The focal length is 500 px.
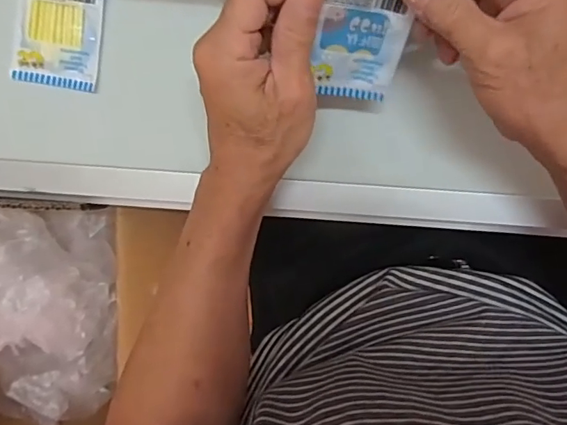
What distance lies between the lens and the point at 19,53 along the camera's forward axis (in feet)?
1.27

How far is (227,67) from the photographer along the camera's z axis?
0.27 m

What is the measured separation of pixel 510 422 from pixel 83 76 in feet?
1.21

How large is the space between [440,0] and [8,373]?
726 mm

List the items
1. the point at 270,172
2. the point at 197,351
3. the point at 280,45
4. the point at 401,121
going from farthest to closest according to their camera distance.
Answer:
the point at 401,121 → the point at 197,351 → the point at 270,172 → the point at 280,45

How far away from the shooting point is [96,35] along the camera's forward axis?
380mm

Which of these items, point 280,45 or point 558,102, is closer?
point 558,102

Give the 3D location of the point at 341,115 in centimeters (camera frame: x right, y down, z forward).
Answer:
(4.5, -7.4, 37.0)

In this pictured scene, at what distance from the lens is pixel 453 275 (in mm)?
393

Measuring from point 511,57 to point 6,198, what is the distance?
0.40 metres

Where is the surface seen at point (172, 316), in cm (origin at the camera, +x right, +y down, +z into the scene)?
(-6.9, 6.5, 33.2)

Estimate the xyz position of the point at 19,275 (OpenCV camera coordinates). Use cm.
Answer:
(-29.2, 6.9, 59.8)

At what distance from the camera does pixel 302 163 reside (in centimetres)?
37.9

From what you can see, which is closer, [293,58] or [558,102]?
[558,102]

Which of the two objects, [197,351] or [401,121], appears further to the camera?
[401,121]

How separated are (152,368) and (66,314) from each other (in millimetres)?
349

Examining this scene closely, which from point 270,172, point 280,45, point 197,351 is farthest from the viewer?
point 197,351

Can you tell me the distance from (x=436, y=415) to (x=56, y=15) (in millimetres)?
375

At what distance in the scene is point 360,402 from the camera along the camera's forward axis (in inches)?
11.76

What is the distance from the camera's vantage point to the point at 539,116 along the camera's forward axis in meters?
0.24

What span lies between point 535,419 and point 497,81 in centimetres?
18.4

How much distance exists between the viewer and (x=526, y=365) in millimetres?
317

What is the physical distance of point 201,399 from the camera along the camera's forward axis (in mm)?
341
